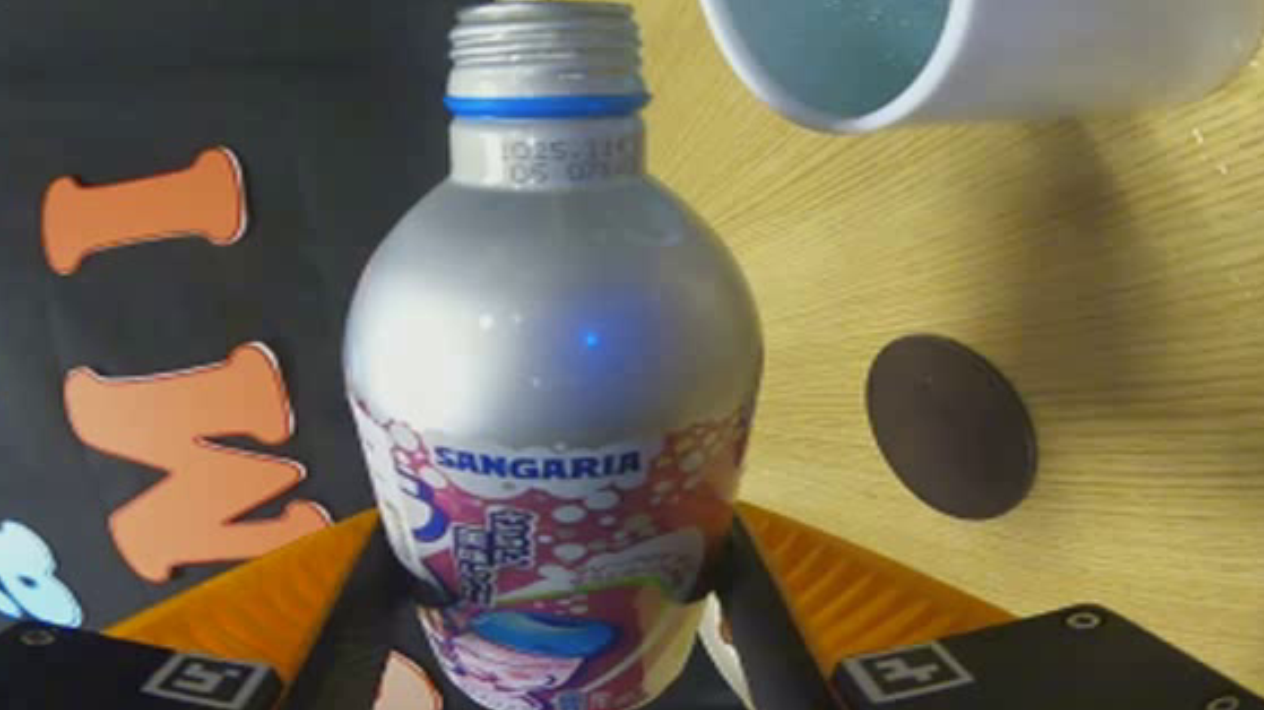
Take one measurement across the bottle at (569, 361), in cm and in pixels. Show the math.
True size ~ 5.9 cm
Endpoints: (350, 320), (754, 396)
Size in pixels = sqrt((754 - 350)**2 + (396 - 320)**2) = 411 px
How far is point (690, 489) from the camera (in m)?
0.101
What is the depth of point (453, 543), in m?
0.103
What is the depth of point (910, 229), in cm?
20.3
